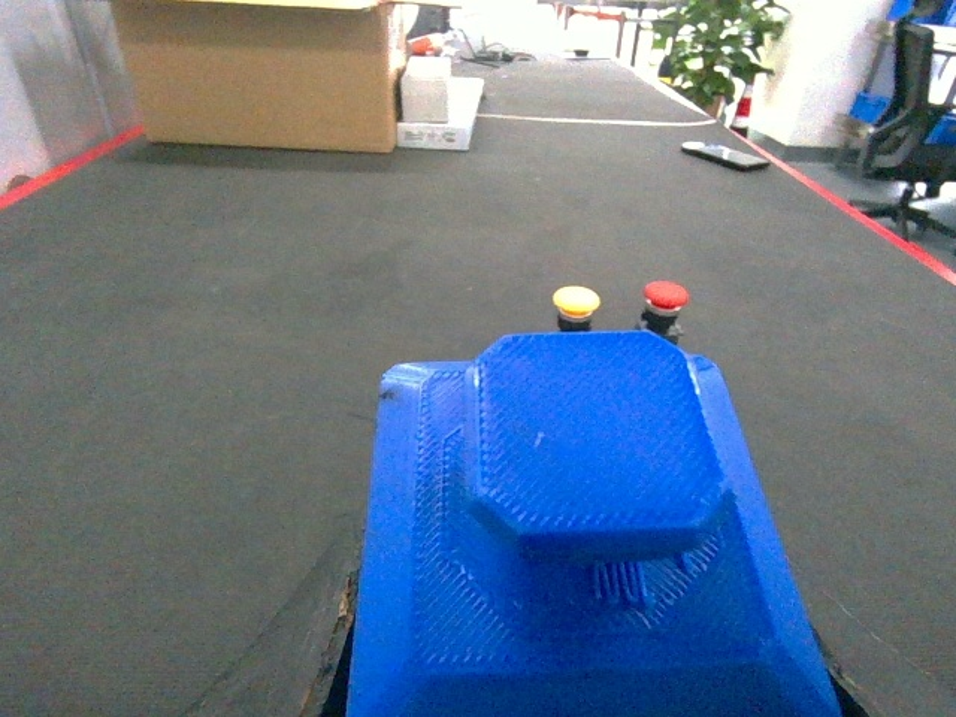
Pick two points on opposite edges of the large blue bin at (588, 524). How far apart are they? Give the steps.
Real size ≈ 4.7 cm
Opposite edges: (368, 524), (771, 524)
Size in the image = 771 − 368 = 403 px
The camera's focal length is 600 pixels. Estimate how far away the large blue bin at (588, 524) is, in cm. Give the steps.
Distance from the camera = focal length × real size ÷ size in the image = 600 × 4.7 ÷ 403 = 7.0 cm
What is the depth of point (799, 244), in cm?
86.0
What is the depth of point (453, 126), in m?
1.151
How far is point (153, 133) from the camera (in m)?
1.101
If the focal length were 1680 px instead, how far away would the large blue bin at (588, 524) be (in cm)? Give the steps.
Distance from the camera = focal length × real size ÷ size in the image = 1680 × 4.7 ÷ 403 = 19.6 cm
